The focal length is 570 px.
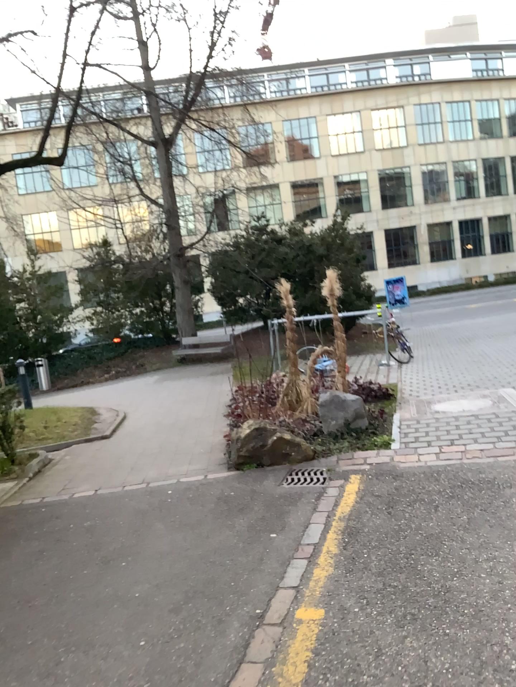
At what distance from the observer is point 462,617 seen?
2.53 m

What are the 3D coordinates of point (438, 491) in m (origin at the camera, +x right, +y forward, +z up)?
(1.28, 4.07, -1.10)

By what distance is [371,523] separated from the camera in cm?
369

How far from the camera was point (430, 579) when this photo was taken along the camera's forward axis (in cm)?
288

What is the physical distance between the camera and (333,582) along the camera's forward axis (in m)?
3.00

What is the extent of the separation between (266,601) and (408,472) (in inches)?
80.6

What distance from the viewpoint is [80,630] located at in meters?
2.83

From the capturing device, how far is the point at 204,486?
4.95 m

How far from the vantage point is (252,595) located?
9.78ft

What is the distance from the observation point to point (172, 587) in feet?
10.4

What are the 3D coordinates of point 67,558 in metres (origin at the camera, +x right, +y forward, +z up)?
(-1.23, 3.72, -1.44)

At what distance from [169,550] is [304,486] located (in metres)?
1.37

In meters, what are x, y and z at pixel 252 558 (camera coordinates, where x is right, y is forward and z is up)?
(-0.02, 3.42, -1.33)

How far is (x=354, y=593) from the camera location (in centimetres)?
286
